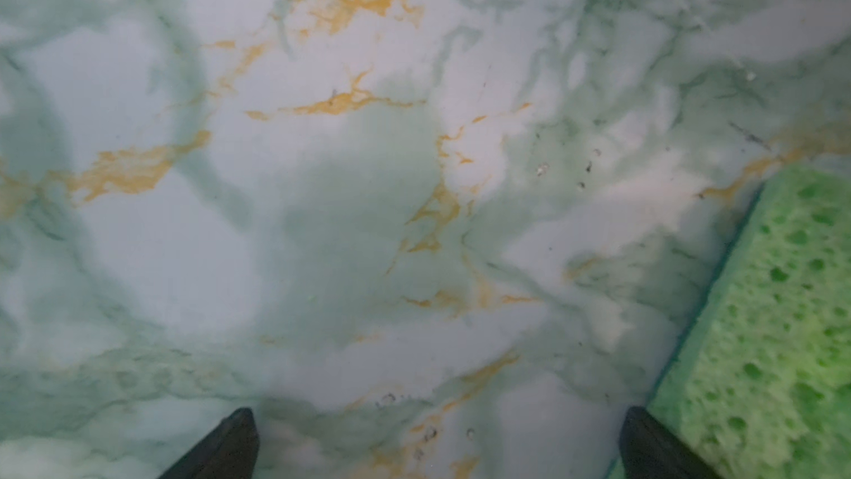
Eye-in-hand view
How far left or right should I steer the arm to line up with the green sponge @ (802, 393)?
7.4 cm to the right
How much distance separates the camera from the green sponge @ (802, 393)?
7.5 cm
